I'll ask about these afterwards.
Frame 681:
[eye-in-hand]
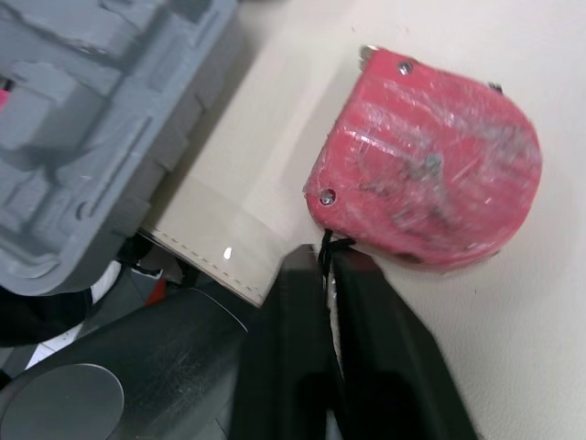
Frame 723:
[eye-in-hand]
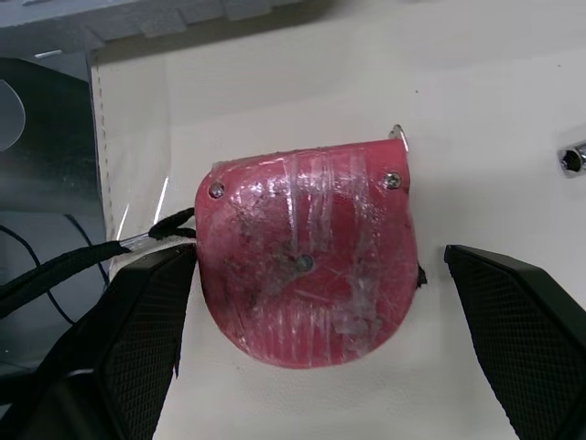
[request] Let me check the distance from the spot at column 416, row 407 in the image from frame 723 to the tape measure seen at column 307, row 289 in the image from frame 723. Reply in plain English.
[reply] Somewhere around 4.7 cm.
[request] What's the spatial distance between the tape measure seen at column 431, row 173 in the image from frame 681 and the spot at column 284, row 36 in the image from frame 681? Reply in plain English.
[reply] 7.5 cm or so.
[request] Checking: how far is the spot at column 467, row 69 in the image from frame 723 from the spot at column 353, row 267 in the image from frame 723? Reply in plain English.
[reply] ~7.0 cm
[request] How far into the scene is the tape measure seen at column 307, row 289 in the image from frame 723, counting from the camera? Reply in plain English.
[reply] About 8.8 cm from the camera.
